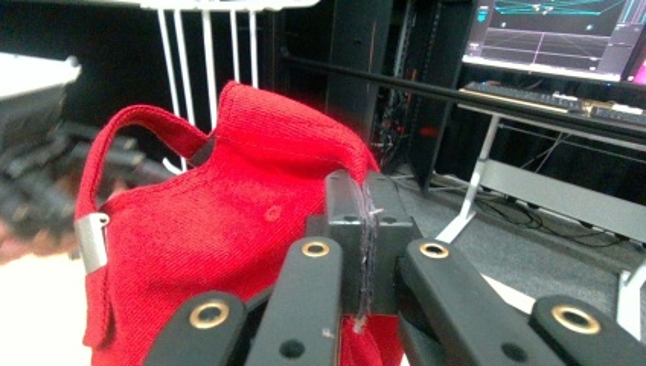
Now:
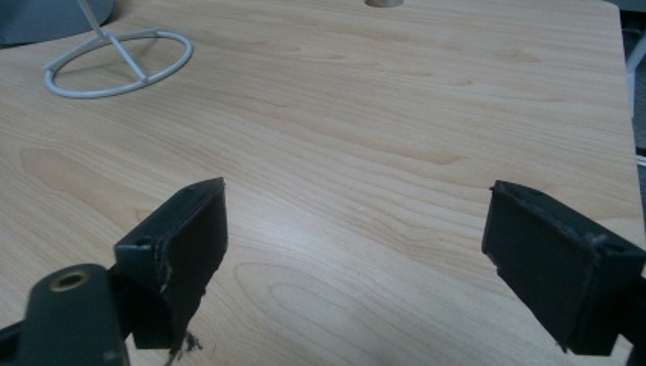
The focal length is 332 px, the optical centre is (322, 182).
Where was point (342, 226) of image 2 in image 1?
out of view
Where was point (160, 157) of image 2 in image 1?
out of view
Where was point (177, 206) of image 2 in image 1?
on the gripper
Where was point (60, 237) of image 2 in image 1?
out of view
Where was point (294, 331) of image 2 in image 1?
out of view
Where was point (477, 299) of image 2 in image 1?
out of view
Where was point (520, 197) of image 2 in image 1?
on the gripper
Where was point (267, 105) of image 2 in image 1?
out of view
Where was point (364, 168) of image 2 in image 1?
out of view
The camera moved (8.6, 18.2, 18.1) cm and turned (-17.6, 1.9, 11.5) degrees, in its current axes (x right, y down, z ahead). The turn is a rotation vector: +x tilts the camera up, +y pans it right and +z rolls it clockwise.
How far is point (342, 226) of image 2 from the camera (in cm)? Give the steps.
Same point in image 1: out of view, so can't triangulate
Depth: about 17.6 cm
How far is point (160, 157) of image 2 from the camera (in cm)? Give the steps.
Same point in image 1: out of view, so can't triangulate
Depth: about 22.5 cm
